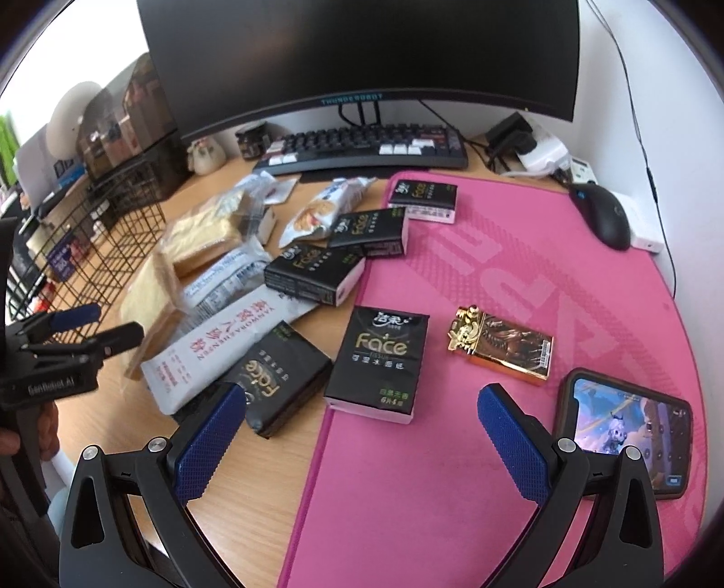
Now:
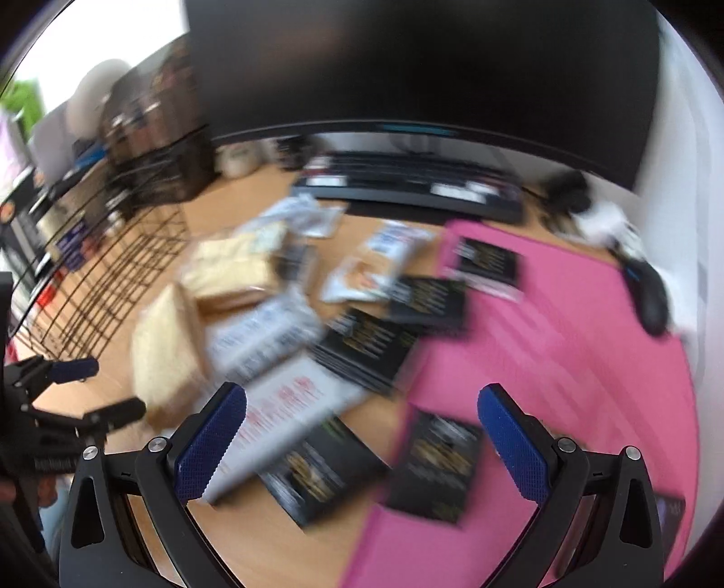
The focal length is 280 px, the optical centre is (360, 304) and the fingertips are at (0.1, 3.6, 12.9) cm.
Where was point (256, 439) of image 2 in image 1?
[215, 349]
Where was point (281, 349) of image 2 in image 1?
[240, 282]
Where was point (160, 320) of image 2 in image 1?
[143, 281]
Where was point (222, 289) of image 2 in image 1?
[194, 250]
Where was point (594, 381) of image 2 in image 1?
[547, 283]
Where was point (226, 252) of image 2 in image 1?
[196, 222]
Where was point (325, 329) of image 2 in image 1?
[275, 258]
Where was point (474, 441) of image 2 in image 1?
[417, 330]
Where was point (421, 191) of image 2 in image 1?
[367, 153]
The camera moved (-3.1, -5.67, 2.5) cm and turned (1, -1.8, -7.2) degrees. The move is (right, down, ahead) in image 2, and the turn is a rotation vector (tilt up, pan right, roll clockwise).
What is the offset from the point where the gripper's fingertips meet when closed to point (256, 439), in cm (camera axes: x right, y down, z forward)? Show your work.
In image 1: (215, 349)
Lens distortion: too large to triangulate
Estimated depth ≈ 14.0 cm
Right of the camera ≈ -6.0 cm
Down from the camera ≈ 7.8 cm
Offset = (right, down, depth) - fingertips = (-6.0, 7.8, 14.0) - (0.1, 3.6, 12.9) = (-6.1, 4.2, 1.1) cm
If I closed now, would that point be between the fingertips? no
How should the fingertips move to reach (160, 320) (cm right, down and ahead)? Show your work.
In image 1: (143, 281)
Lens distortion: too large to triangulate
Estimated depth ≈ 18.9 cm
Right of the camera ≈ -16.6 cm
Down from the camera ≈ 1.3 cm
Offset = (right, down, depth) - fingertips = (-16.6, 1.3, 18.9) - (0.1, 3.6, 12.9) = (-16.7, -2.3, 6.0) cm
If I closed now, would that point be between the fingertips? no
